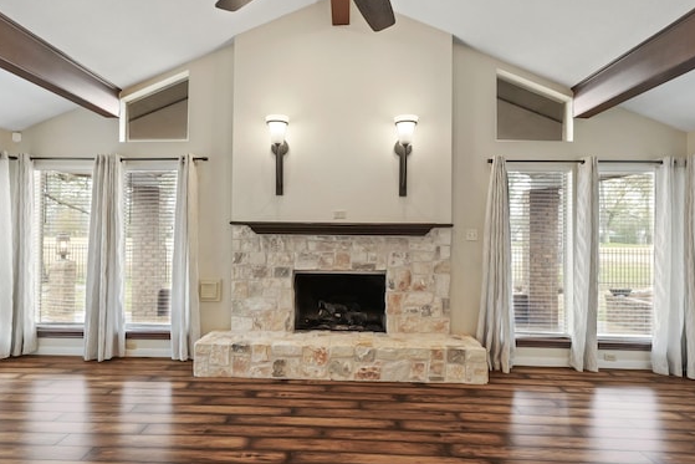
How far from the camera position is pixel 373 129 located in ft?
14.2

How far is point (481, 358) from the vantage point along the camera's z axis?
13.0 feet

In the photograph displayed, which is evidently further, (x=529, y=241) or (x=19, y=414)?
(x=529, y=241)

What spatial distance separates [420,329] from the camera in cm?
442

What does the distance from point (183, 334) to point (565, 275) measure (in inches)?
148

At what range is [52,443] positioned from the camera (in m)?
2.71

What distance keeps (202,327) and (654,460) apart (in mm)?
3714

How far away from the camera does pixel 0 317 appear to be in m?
4.40

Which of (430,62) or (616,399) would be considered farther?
(430,62)

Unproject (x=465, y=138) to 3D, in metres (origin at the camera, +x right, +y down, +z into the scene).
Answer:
(1.15, -0.91, 4.53)

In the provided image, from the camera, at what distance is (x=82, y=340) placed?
4612 millimetres

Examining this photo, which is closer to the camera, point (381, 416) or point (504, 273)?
point (381, 416)

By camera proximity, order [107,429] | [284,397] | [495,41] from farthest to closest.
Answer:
[495,41] → [284,397] → [107,429]

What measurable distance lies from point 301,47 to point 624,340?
418cm

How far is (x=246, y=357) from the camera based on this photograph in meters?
4.00

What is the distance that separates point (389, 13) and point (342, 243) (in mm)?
2188

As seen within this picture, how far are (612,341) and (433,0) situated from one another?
11.7 ft

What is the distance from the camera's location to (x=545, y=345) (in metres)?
4.53

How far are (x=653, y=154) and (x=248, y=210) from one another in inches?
153

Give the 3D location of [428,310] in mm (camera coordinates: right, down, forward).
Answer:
(766, 745, 4426)

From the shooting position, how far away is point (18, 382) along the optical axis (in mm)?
3753

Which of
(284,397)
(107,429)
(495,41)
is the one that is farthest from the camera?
(495,41)

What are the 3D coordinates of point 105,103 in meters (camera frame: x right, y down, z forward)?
(-2.29, -1.21, 4.27)
